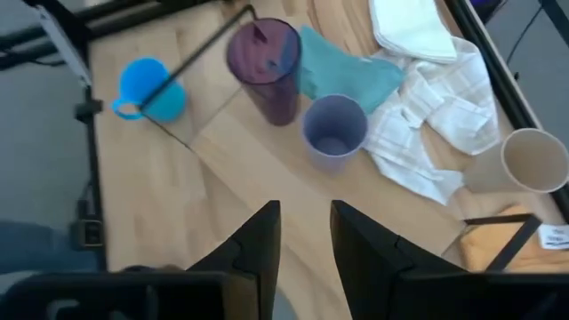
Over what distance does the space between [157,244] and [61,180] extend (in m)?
1.207

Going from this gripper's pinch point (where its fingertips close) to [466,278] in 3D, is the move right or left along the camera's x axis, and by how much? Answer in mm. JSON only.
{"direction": "right", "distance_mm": 16}

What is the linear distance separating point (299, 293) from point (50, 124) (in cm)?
162.3

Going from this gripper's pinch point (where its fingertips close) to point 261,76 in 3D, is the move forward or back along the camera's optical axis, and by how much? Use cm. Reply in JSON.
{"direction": "forward", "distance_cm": 30.1}

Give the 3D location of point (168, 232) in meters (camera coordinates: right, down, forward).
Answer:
(-0.197, 0.121, 0.499)

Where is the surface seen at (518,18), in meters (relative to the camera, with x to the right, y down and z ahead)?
(1.141, -0.696, 1.384)

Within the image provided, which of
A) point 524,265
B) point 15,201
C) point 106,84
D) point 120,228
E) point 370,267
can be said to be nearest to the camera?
point 370,267

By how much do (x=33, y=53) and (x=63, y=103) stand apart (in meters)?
1.015

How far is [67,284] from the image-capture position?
0.035m

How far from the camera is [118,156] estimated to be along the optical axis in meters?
0.550

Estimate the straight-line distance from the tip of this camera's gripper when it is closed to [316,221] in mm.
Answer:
329

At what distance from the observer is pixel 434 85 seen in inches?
19.37

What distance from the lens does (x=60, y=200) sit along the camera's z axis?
52.63 inches

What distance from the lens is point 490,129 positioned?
1.505ft

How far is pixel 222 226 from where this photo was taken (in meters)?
0.489

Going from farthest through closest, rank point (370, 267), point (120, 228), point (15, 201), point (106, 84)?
1. point (15, 201)
2. point (106, 84)
3. point (120, 228)
4. point (370, 267)

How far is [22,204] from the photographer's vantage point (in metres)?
1.359

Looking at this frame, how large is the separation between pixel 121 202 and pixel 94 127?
0.561ft

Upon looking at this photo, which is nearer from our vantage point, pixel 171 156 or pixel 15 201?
pixel 171 156

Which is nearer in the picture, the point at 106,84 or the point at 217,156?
the point at 217,156

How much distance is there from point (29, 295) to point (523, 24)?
75.19 inches

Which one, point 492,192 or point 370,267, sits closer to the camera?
point 370,267

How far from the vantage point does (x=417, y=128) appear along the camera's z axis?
0.463 m

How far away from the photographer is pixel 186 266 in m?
0.480

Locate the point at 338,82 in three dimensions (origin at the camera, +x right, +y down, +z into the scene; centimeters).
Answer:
(9.7, -13.9, 50.2)

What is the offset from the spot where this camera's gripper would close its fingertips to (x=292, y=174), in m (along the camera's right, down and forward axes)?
(0.006, 0.001, 0.341)

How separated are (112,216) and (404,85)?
0.559m
